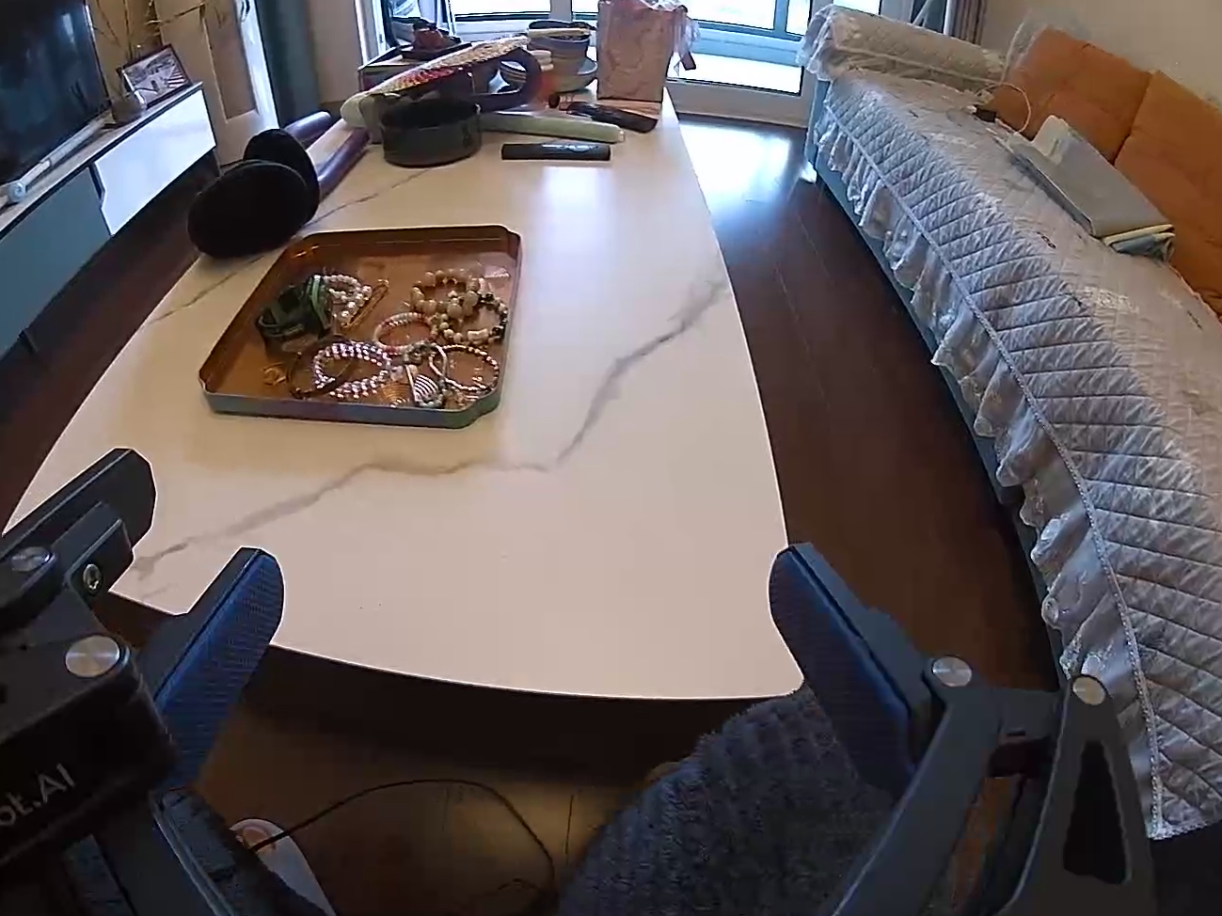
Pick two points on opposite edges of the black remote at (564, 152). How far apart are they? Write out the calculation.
True size ≈ 14.8 cm
Endpoints: (501, 152), (610, 152)
Size in pixels = 610 - 501 = 109 px
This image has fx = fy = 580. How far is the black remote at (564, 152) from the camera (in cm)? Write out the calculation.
Distance = focal length · true size / size in pixels = 580 · 14.8 / 109 = 78.8 cm
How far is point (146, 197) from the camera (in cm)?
135.7
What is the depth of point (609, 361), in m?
0.451
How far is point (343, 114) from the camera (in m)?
0.843
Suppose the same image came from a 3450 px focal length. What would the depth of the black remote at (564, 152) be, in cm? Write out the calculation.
Distance = focal length · true size / size in pixels = 3450 · 14.8 / 109 = 468.4 cm
